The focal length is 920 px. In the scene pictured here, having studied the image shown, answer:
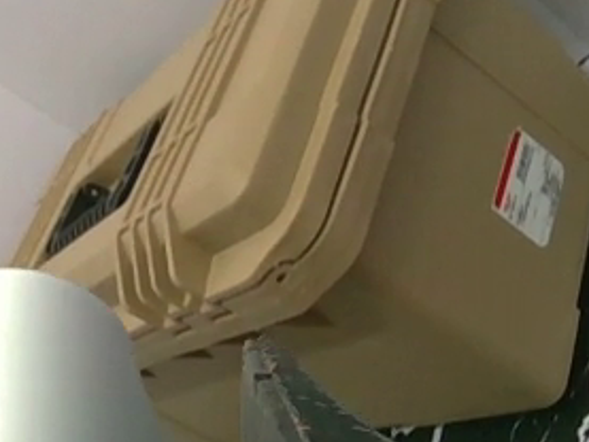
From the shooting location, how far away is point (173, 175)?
1.433ft

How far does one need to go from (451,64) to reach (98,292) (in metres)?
0.218

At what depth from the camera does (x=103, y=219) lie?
1.724 feet

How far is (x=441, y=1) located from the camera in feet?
1.581

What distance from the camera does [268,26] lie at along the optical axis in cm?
45.3

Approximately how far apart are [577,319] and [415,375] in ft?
0.282

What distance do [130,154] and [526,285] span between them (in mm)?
260

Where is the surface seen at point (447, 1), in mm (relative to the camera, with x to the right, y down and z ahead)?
(75, -111, 485)

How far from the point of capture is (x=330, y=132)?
397 millimetres

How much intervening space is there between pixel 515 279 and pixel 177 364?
208mm

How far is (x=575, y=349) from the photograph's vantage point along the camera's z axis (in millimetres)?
491

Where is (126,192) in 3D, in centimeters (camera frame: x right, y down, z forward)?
(-9.6, -1.6, 51.5)

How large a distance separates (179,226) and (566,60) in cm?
25.3

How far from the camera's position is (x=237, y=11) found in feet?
1.695

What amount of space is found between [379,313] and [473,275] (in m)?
0.052

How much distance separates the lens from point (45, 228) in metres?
0.653

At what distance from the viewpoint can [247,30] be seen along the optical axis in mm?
476

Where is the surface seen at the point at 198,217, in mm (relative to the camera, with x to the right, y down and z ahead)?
(-43, -1, 403)
